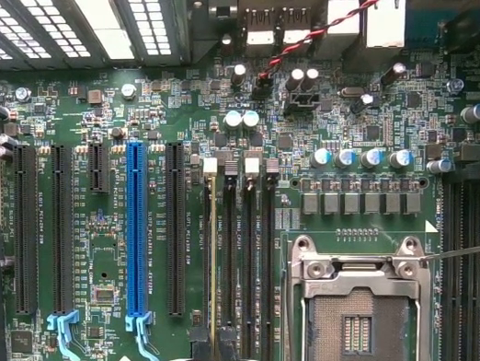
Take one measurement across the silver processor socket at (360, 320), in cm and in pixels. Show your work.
True size ~ 7.4 cm
Endpoints: (288, 320), (429, 321)
Size in pixels = sqrt((429 - 288)**2 + (321 - 320)**2) = 141 px
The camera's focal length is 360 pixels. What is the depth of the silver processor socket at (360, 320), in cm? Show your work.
Distance from the camera = focal length * true size / size in pixels = 360 * 7.4 / 141 = 18.9 cm
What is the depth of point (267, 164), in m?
0.176
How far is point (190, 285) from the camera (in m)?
0.197
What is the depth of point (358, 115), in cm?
19.1
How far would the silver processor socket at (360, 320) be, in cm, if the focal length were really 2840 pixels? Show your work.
Distance from the camera = focal length * true size / size in pixels = 2840 * 7.4 / 141 = 149.0 cm
